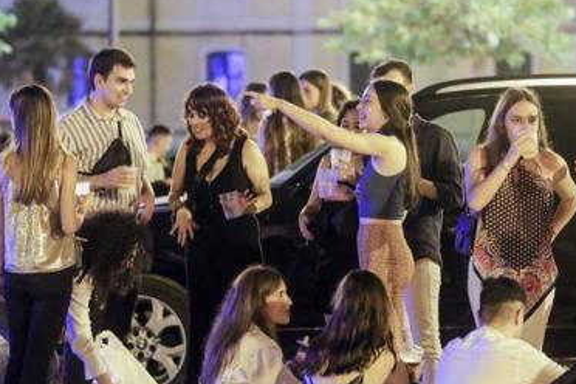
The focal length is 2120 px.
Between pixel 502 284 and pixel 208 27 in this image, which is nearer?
pixel 502 284

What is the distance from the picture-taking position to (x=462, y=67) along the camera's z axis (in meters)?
46.5

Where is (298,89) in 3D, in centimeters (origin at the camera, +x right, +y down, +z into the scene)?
(6, -66, 1362)

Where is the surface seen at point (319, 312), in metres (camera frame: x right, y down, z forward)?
(0.18, 0.68, 11.97)

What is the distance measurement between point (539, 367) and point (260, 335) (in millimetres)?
1487

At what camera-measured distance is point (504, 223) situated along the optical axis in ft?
32.4

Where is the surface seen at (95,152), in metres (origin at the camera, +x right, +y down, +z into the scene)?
(-0.95, -0.19, 10.47)

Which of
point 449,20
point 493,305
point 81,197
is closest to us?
point 493,305

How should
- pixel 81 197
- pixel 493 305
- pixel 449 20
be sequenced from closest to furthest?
pixel 493 305
pixel 81 197
pixel 449 20

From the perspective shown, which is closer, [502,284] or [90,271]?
[502,284]

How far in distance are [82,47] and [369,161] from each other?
127ft

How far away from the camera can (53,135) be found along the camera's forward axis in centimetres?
956

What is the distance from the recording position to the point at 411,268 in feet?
33.4

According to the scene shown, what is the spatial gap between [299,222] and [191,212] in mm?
940

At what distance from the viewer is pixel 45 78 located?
48.6 m

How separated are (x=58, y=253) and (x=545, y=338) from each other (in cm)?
328

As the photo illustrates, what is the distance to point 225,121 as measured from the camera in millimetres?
10555

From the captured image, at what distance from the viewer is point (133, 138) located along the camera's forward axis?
10.6 m

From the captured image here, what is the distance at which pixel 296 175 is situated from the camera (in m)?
12.1

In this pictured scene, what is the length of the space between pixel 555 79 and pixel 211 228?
2560 millimetres

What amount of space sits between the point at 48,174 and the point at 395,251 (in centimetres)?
172

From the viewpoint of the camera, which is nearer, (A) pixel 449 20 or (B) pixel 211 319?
(B) pixel 211 319

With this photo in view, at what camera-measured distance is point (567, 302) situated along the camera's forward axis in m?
11.7
